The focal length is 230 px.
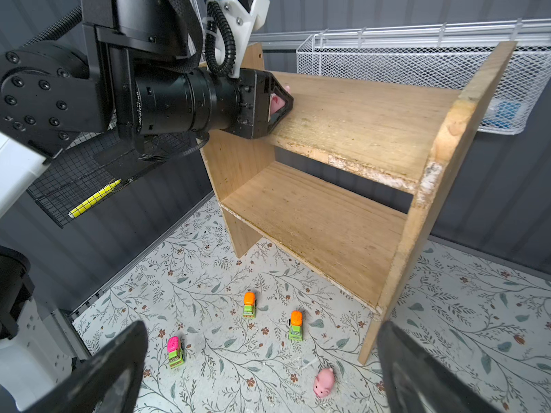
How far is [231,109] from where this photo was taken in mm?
244

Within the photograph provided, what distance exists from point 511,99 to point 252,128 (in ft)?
1.266

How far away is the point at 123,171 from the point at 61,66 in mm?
471

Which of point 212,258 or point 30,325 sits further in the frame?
point 212,258

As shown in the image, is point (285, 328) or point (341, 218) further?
point (285, 328)

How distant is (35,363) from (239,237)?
43.0cm

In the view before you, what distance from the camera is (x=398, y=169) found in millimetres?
211

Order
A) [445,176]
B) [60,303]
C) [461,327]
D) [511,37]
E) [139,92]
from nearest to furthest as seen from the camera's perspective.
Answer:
[139,92] < [445,176] < [511,37] < [461,327] < [60,303]

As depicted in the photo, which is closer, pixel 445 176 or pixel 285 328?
pixel 445 176

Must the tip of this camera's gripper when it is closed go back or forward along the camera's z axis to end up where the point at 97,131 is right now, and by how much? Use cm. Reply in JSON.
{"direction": "forward", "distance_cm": 7.7}

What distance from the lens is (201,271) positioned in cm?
67.4

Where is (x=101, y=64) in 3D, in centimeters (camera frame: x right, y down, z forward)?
(-12.9, -9.9, 16.2)

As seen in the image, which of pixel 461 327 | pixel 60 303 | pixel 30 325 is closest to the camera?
pixel 30 325

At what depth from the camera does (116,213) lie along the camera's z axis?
695 millimetres

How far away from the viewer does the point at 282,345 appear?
0.519 meters

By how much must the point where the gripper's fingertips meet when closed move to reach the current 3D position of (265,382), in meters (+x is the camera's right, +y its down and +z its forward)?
(-0.015, 0.285, 0.380)

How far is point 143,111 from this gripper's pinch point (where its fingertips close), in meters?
0.179

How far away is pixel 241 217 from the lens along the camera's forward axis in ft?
1.656

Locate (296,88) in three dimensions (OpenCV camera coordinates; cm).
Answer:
(3.5, -18.8, 39.2)

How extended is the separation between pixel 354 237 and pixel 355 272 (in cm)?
6.8

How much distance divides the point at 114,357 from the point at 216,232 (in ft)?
2.365

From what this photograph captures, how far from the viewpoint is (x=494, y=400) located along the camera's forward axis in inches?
16.94

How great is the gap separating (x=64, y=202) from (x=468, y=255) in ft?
3.194

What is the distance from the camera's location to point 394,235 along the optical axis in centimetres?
42.6

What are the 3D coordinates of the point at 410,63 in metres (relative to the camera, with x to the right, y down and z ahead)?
(0.218, -0.218, 0.384)

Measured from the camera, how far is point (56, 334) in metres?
0.581

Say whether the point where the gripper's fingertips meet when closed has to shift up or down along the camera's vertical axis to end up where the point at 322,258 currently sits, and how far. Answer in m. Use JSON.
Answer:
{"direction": "down", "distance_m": 0.036}
